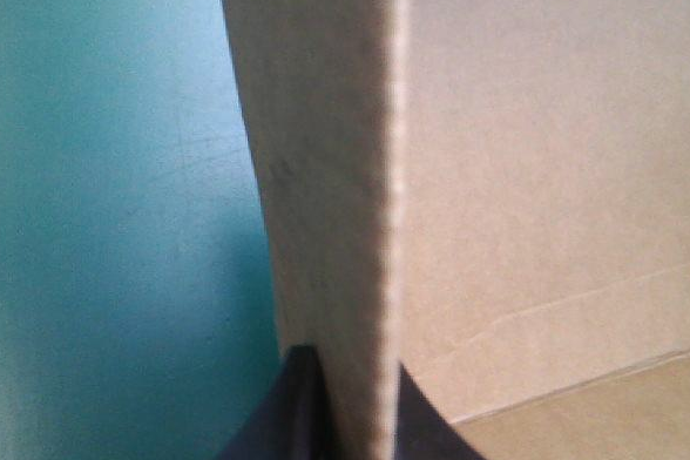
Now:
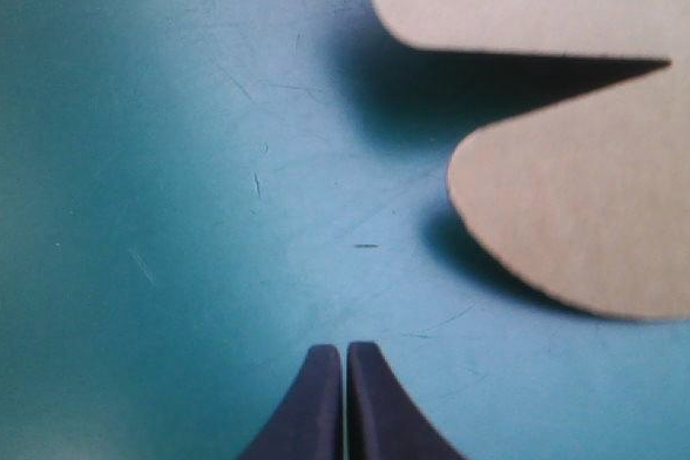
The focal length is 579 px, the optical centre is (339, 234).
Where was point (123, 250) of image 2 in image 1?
out of view
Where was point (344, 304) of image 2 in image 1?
out of view
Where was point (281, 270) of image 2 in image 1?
out of view
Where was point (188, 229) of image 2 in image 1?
out of view
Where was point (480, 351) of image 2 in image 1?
out of view
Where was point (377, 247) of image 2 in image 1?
out of view
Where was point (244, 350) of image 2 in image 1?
out of view
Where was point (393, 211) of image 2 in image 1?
out of view
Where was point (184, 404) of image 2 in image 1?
out of view
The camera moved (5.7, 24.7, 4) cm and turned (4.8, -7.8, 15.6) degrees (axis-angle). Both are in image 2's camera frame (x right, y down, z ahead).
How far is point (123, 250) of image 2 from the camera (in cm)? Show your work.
Same point in image 1: out of view, so can't triangulate
Depth ~ 24.2 cm
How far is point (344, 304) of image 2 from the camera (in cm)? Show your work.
Same point in image 1: out of view, so can't triangulate
Depth ~ 24.0 cm
